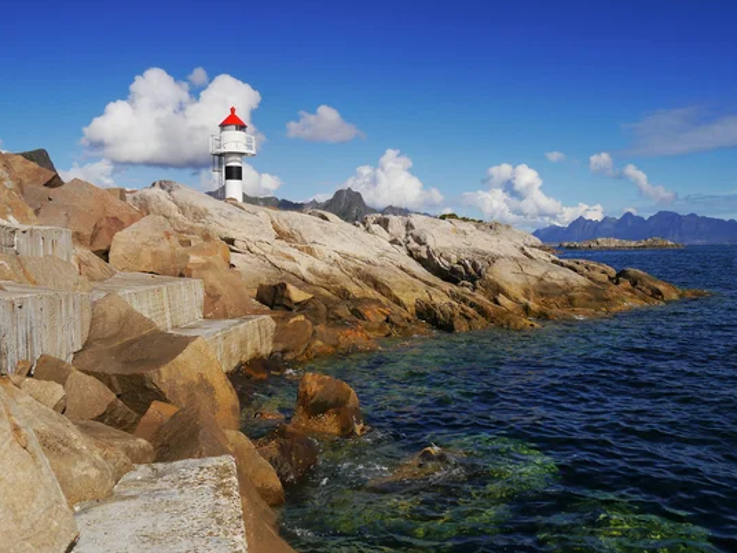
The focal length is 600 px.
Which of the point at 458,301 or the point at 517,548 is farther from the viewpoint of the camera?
the point at 458,301

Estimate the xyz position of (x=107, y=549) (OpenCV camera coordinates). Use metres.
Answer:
(-2.27, 2.38, 5.31)

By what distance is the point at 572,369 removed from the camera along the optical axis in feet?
66.1

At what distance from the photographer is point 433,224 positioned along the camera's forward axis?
1660 inches

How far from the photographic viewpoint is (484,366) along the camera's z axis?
20622mm

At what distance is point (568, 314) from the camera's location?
31930mm

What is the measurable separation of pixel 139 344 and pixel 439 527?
6452mm

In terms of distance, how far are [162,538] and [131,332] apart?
747 centimetres

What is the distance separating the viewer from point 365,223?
43.7 meters

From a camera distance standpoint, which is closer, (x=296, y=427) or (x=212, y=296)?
(x=296, y=427)

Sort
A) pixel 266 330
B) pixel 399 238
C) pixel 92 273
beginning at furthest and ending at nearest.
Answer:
pixel 399 238 > pixel 266 330 > pixel 92 273

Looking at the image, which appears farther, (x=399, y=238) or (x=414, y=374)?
(x=399, y=238)

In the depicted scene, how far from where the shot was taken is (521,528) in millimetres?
9168

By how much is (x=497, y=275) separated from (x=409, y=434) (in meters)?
21.5

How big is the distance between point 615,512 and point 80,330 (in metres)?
10.1

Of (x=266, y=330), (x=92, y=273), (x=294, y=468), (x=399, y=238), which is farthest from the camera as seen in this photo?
(x=399, y=238)

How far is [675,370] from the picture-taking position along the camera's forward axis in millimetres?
19439

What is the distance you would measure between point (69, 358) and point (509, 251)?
1259 inches

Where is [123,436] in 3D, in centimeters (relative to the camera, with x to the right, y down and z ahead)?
(-315, 206, 784)

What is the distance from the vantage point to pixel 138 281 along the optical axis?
55.2ft

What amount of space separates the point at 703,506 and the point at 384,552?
215 inches

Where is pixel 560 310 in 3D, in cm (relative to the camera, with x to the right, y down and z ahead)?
(1045, 184, 3256)

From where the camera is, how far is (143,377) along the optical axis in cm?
1029
